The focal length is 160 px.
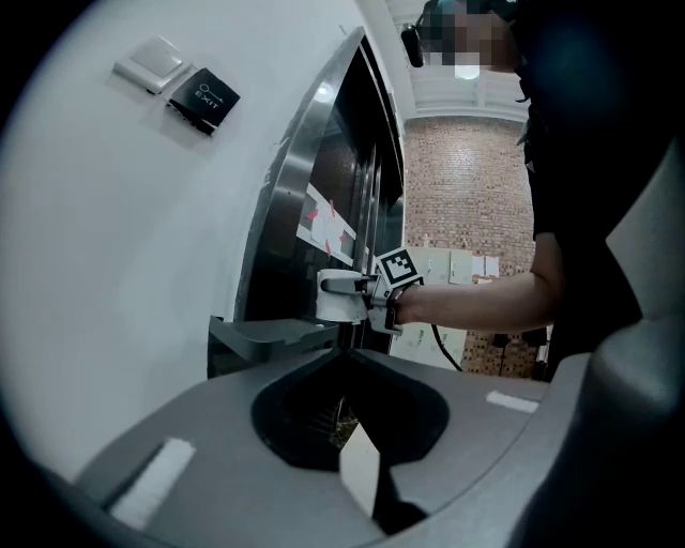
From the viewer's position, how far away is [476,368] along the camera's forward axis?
1.397 metres
